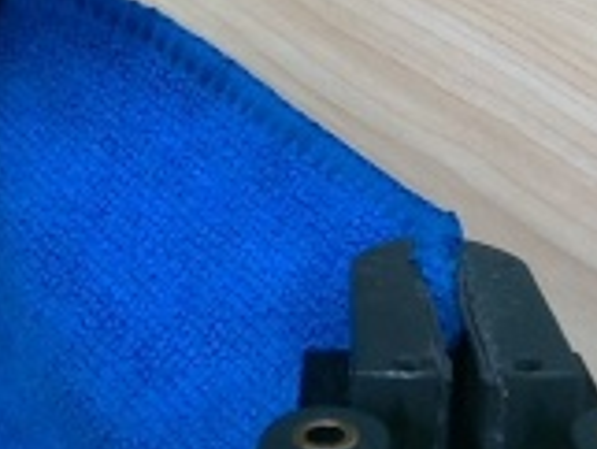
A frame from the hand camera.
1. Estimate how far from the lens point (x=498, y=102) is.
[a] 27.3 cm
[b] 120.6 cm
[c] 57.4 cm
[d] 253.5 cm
a
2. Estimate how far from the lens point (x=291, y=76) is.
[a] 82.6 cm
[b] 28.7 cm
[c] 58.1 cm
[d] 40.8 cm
b
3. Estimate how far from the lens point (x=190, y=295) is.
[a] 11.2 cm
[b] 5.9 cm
a
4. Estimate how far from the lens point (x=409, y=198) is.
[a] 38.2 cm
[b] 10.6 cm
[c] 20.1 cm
b
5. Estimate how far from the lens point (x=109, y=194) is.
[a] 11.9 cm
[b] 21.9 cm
a
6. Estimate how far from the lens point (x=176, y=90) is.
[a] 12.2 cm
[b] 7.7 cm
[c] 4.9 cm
a
